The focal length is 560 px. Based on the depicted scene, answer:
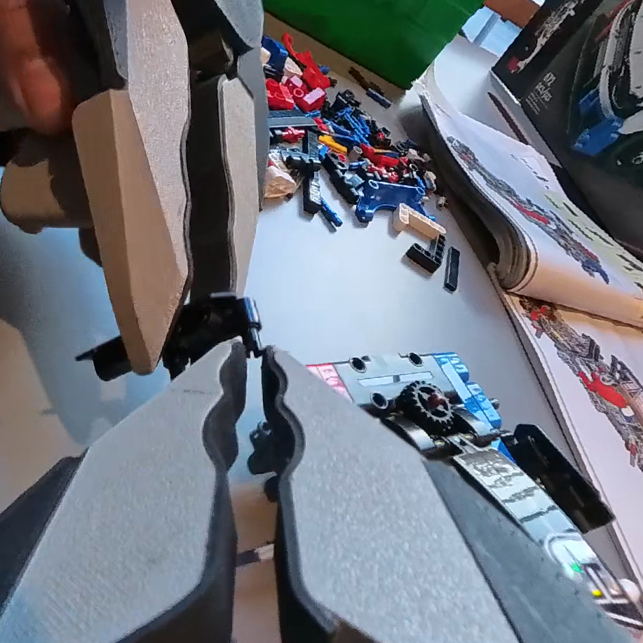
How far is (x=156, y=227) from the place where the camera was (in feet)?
0.45

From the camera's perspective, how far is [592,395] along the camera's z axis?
0.39 m

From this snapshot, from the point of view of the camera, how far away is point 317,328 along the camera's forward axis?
293mm

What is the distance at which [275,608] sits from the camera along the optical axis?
0.18 meters

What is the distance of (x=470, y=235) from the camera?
46.7 centimetres

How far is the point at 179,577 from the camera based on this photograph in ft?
0.22

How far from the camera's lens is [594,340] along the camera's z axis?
1.460 ft
